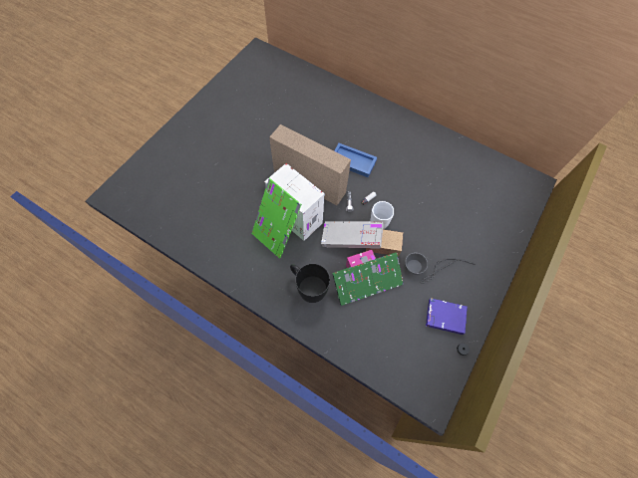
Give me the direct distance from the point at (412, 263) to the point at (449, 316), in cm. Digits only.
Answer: 17.0
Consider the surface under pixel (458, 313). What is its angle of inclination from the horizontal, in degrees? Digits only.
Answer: 0
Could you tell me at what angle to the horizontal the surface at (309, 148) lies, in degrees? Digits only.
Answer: 0
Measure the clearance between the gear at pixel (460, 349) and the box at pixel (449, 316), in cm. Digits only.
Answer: 2.3
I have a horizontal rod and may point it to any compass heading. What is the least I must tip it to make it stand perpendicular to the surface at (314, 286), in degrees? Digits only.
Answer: 90
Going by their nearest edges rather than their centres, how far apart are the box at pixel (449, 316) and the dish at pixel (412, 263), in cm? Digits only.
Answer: 6.9
